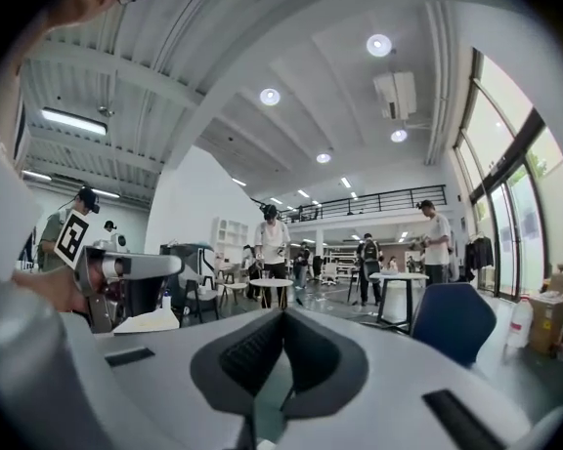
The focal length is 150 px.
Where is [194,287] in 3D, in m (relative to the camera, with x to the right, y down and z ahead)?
(-0.973, 0.685, 1.434)

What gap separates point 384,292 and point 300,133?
6161 mm

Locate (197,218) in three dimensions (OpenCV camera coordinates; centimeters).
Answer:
(-187.3, -17.1, 307.6)

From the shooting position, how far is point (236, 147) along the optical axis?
20.360 feet

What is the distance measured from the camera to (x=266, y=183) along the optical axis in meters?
7.70

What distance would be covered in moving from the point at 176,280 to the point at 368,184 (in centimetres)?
661.0

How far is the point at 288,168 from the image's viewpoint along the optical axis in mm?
7348

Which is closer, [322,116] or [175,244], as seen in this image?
[175,244]

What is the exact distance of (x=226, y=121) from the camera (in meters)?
4.92

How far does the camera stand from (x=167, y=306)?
843 millimetres

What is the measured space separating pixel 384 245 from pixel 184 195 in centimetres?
788.7

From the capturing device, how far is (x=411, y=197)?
13.799 ft

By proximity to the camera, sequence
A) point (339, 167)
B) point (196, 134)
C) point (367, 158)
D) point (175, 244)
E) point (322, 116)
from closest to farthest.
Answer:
1. point (196, 134)
2. point (175, 244)
3. point (322, 116)
4. point (367, 158)
5. point (339, 167)

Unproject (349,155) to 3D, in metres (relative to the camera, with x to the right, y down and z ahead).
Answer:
(2.979, -3.118, 5.905)

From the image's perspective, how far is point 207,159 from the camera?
3570mm

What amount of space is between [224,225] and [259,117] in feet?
14.23

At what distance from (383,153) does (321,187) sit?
3.24m

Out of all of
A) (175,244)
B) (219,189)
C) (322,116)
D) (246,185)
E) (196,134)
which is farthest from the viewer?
(246,185)

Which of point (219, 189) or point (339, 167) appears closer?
point (219, 189)

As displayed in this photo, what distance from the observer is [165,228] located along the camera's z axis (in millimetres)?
2353

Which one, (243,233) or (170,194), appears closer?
(170,194)

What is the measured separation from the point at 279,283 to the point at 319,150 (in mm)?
6517

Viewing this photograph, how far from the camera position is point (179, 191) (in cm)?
275.4
